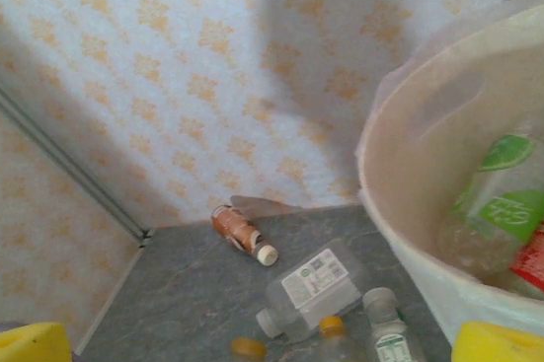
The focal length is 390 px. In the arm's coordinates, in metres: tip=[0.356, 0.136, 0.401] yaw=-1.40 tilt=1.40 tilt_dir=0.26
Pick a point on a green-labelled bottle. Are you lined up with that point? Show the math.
Green-labelled bottle: at (507, 188)
Spot straight below the gripper: below the picture
Gap right in the picture ≈ 0.125 m
Gap up in the picture ≈ 0.184 m
Picture right, in the arm's axes = (cos(yaw), sin(yaw)) = (cos(-1.40), sin(-1.40)) = (0.170, -0.985)
Picture up, in the arm's axes = (-sin(yaw), cos(yaw)) = (0.985, 0.170)
Move = gap right · picture right + gap up · picture up = 0.125 · (0.170, -0.985) + 0.184 · (0.985, 0.170) = (0.202, -0.092) m
Target = tip + move = (0.356, 0.136) + (0.202, -0.092) = (0.558, 0.044) m
Distance to move = √(0.202² + (-0.092)²) = 0.222 m
Lined up (within 0.02 m)? 0.222 ≥ 0.02, so no
